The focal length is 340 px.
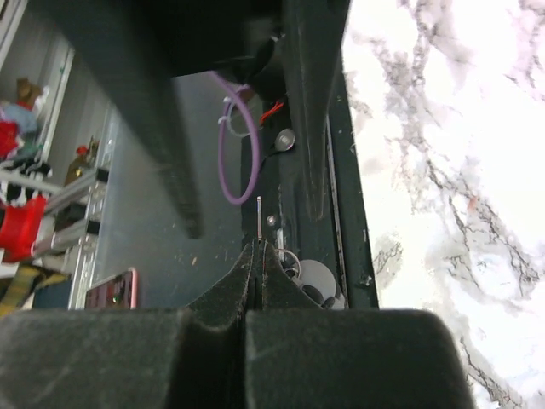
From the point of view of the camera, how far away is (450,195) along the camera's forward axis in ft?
0.93

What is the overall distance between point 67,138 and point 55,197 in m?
1.75

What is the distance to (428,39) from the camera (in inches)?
13.36

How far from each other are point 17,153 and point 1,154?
66 mm

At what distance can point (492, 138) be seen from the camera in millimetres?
276

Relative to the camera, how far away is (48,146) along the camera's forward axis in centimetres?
178.7

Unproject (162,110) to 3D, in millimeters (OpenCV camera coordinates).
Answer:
(-40, -34, 119)

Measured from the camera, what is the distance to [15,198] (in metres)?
1.62

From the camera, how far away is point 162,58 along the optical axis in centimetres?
13.9

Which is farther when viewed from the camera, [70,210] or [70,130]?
[70,130]

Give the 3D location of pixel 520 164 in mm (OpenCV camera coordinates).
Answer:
(193, -33, 259)

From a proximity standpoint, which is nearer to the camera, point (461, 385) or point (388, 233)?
point (461, 385)

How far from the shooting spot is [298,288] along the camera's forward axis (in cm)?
9.3

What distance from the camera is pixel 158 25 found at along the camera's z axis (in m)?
0.12

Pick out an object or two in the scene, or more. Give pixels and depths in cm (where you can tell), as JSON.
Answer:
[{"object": "key", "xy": [259, 213]}, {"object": "pale round cap", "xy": [317, 278], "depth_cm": 16.3}, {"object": "thin wire ring", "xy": [289, 258]}]

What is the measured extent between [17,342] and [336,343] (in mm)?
31

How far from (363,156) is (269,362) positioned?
336 mm

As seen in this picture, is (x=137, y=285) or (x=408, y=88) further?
(x=137, y=285)
